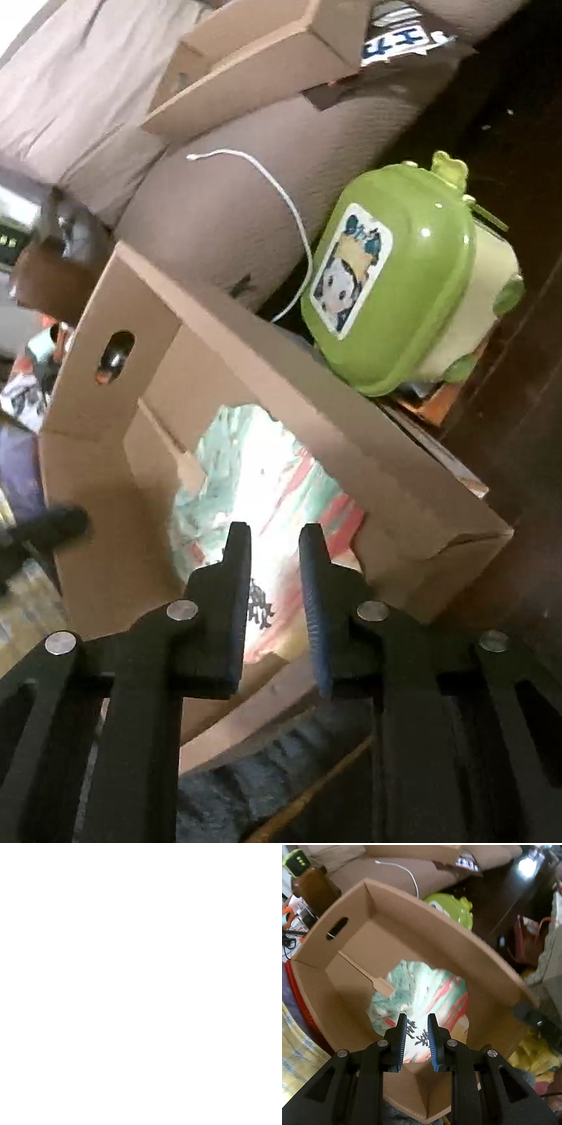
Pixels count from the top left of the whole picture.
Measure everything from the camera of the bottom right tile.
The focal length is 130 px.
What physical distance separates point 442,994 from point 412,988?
58 millimetres

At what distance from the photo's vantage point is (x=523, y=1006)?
118 millimetres

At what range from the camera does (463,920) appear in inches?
14.75

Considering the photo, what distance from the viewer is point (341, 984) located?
0.876ft

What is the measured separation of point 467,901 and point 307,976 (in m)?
0.53

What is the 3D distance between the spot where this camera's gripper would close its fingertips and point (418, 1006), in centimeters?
11.6

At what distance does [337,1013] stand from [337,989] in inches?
3.47

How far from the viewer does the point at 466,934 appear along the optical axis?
0.526 feet

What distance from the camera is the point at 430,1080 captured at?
21.8 cm

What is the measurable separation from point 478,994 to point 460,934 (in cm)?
13.4

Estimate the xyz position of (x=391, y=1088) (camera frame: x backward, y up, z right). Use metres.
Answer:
(-0.137, -0.140, -0.040)

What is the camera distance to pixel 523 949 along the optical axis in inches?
22.53

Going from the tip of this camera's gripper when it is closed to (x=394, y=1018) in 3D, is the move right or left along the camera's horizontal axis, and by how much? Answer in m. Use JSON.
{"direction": "left", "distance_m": 0.046}

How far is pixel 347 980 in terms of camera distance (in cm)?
26.9

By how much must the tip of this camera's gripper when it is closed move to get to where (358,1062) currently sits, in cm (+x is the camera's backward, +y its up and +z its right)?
(7.0, -1.1, -3.0)

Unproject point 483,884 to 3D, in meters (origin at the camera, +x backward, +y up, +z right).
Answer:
(-0.789, 0.840, 0.530)

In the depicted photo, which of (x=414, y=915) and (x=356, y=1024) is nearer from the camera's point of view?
(x=414, y=915)

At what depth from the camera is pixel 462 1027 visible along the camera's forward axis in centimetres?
24.0

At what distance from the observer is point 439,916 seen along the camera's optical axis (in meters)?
0.17

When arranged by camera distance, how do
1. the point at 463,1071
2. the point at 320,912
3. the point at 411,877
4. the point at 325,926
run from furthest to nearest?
1. the point at 411,877
2. the point at 320,912
3. the point at 325,926
4. the point at 463,1071

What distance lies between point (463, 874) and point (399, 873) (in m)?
0.28

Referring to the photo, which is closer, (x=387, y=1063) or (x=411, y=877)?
(x=387, y=1063)

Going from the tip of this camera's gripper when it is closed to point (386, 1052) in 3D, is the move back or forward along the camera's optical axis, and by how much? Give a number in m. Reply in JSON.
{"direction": "back", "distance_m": 0.062}

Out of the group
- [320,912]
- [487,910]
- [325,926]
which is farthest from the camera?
[487,910]

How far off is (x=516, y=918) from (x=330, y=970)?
115.3cm

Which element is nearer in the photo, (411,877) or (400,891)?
(400,891)

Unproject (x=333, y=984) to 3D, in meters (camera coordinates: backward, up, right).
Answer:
(-0.265, 0.001, -0.210)
